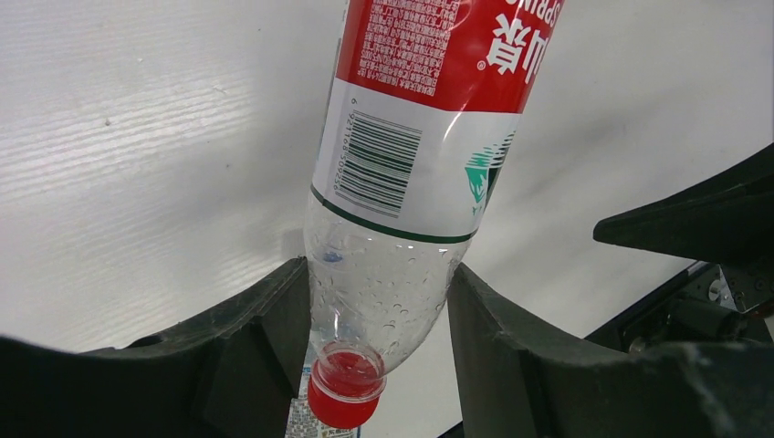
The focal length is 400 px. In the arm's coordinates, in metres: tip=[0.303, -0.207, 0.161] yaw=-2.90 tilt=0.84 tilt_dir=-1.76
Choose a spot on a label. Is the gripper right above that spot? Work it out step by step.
Label: at (442, 57)
Spot straight below the gripper: (379, 267)
Error right in the image ≈ -0.003 m
Error up in the image ≈ 0.065 m
Image right, in the arm's axes = (cos(yaw), sin(yaw)) = (cos(-2.90), sin(-2.90)) = (-0.971, -0.239)
Image up, in the arm's axes = (-sin(yaw), cos(yaw)) = (0.239, -0.971)
Move = error right × image right + error up × image up = -0.003 × (-0.971, -0.239) + 0.065 × (0.239, -0.971) = (0.018, -0.062) m
Goal = tip + move = (0.303, -0.207) + (0.018, -0.062) = (0.321, -0.269) m
Distance to move = √(0.018² + (-0.062)²) = 0.065 m
Lined up (within 0.02 m)? 0.065 ≥ 0.02, so no
